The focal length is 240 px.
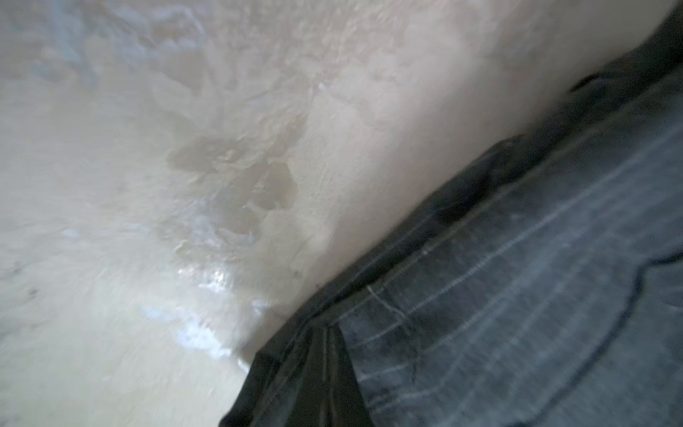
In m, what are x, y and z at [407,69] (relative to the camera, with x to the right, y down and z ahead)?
(0.031, -0.051, 0.094)

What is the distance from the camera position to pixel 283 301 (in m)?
0.11

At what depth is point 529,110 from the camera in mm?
105

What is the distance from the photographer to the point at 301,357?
102mm

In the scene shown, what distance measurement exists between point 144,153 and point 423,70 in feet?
0.36

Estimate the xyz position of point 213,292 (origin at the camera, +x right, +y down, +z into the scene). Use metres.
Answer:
(-0.050, 0.035, 0.103)

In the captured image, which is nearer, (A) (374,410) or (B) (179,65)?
(B) (179,65)

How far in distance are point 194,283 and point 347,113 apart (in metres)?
0.09

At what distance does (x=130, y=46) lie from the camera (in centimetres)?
8.1

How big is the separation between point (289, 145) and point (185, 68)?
0.04 metres

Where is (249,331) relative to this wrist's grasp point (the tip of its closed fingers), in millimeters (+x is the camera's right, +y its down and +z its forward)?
(-36, 3, 16)

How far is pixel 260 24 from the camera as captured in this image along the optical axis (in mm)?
84

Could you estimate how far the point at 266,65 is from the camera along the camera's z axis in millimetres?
87

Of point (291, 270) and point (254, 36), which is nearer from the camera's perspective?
point (254, 36)

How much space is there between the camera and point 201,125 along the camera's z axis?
8.9 cm

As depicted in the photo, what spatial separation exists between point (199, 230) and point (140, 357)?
6.2 centimetres

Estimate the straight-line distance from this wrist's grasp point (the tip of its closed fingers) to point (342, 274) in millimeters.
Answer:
27

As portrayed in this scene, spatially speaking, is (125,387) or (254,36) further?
(125,387)

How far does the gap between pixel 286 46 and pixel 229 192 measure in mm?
55

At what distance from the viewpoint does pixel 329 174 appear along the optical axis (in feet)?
0.33

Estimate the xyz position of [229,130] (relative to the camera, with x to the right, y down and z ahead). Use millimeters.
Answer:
(-37, -27, 90)

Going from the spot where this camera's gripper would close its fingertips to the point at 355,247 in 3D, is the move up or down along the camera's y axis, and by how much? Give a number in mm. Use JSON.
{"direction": "up", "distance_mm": 34}

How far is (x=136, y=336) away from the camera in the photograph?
0.10m

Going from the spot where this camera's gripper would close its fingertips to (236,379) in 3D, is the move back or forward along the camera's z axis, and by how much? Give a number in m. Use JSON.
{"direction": "forward", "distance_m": 0.021}

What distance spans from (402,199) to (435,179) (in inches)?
0.66
